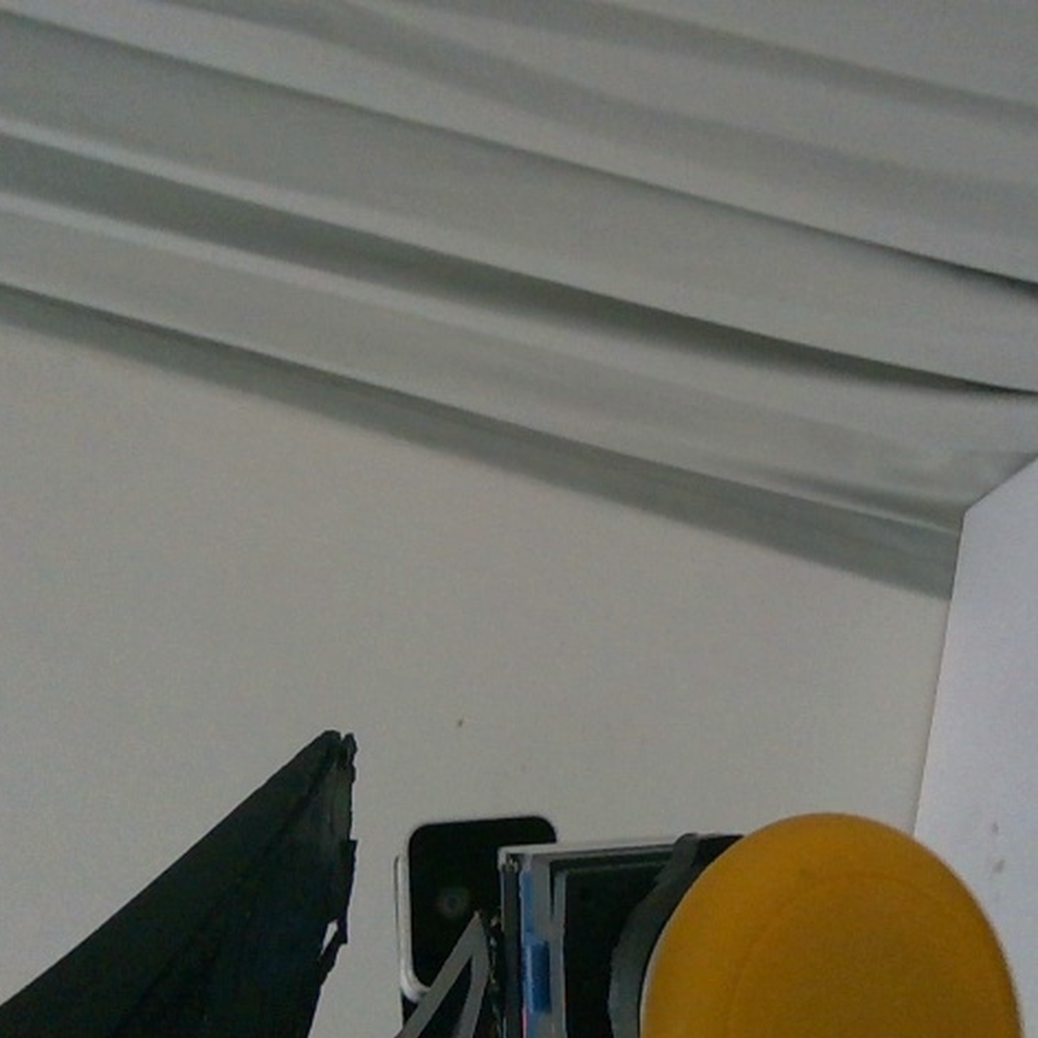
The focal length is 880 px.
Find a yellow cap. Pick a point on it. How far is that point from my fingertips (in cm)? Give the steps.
Where the fingertips would meet: at (672, 735), depth: about 10.0 cm
Yellow cap: at (832, 946), depth: about 7.4 cm
Forward = object depth - fingertip depth = 7.4 - 10.0 = -2.6 cm
Right of the fingertips: about 1.2 cm
Down from the fingertips: about 1.2 cm
Distance = sqrt(forward^2 + right^2 + down^2) = sqrt((-2.6)^2 + 1.2^2 + 1.2^2) = 3.1 cm
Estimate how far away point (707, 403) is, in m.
0.721
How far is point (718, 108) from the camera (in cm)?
42.5
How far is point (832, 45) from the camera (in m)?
0.365
